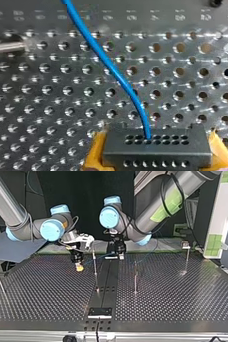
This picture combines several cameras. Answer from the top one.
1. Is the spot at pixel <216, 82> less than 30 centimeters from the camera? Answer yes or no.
Yes.
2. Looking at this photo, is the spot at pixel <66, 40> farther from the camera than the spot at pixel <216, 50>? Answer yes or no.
Yes.
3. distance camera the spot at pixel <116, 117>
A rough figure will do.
The spot at pixel <116, 117> has a depth from the camera of 27 centimeters.
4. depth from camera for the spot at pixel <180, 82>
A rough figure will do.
In camera coordinates, the spot at pixel <180, 82> has a depth of 25 centimeters.
